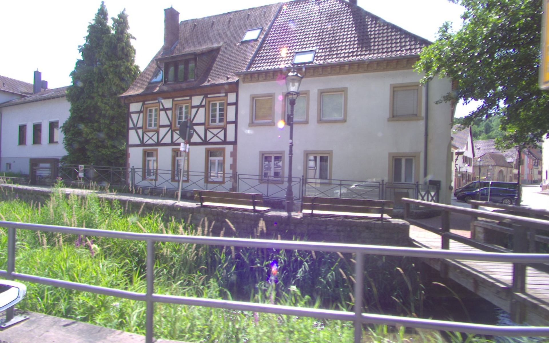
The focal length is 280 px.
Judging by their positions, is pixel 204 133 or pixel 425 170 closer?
pixel 425 170

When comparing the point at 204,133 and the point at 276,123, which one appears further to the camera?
the point at 204,133

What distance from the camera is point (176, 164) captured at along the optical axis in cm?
1669

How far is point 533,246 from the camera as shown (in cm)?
1210

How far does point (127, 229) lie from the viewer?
735 cm

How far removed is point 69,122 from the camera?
20.1m

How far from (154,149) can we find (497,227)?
16610 millimetres

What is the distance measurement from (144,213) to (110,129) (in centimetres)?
1440

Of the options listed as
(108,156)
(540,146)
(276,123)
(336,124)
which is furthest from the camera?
(108,156)

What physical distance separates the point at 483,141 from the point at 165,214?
88.5 metres

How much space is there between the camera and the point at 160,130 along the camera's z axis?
16.9 metres

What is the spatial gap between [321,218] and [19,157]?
3137 centimetres

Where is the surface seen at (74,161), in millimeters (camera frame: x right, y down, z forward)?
(-13962, -1048, 19588)

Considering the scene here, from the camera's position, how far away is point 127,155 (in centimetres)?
1806

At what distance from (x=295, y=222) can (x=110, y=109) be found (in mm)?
18390

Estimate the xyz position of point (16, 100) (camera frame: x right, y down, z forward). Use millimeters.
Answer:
(-24782, -7012, 26916)

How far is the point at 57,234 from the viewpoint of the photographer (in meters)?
7.66

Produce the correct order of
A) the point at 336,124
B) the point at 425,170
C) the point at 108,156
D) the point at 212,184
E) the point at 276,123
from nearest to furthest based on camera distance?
the point at 425,170 → the point at 336,124 → the point at 276,123 → the point at 212,184 → the point at 108,156

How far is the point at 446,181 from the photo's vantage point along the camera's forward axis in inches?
463

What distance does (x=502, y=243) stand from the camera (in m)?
8.19

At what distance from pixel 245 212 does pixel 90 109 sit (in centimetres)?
2246

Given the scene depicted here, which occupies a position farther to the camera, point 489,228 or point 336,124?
point 336,124

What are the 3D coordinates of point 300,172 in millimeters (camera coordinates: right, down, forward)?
(1273, -206, 13783)
